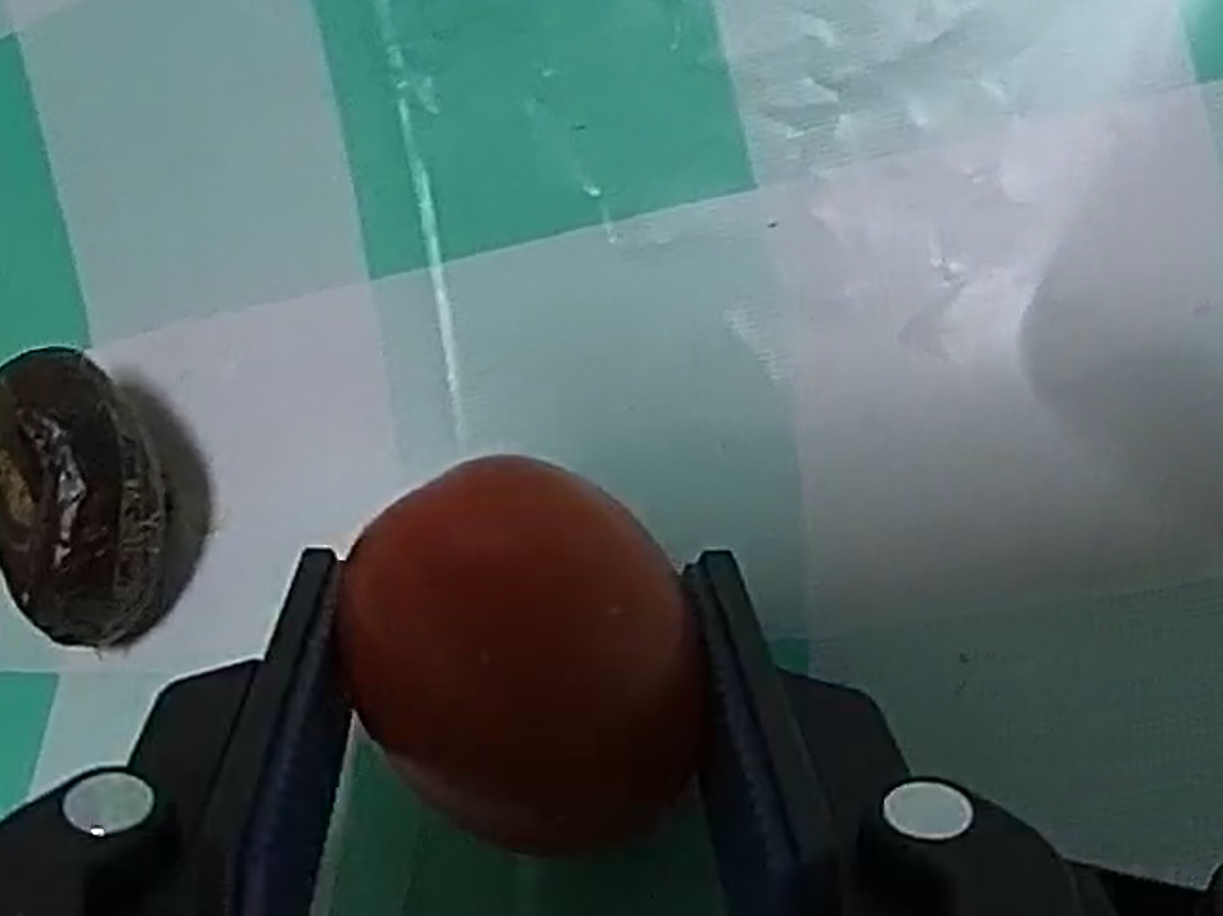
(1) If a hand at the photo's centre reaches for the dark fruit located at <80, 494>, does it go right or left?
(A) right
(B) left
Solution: (B)
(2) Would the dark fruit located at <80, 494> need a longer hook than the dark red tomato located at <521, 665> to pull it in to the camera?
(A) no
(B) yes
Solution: (B)
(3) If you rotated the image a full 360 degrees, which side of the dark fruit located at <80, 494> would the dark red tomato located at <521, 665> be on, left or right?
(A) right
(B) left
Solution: (A)
